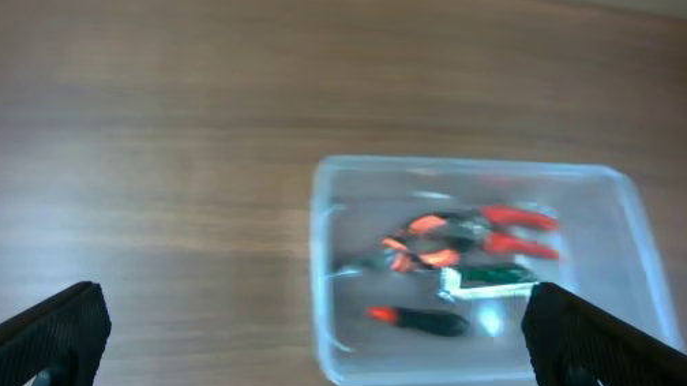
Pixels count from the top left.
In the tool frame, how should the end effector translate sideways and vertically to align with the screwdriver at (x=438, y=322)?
right by 11.6 cm and down by 27.7 cm
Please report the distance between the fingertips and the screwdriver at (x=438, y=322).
38.9 cm
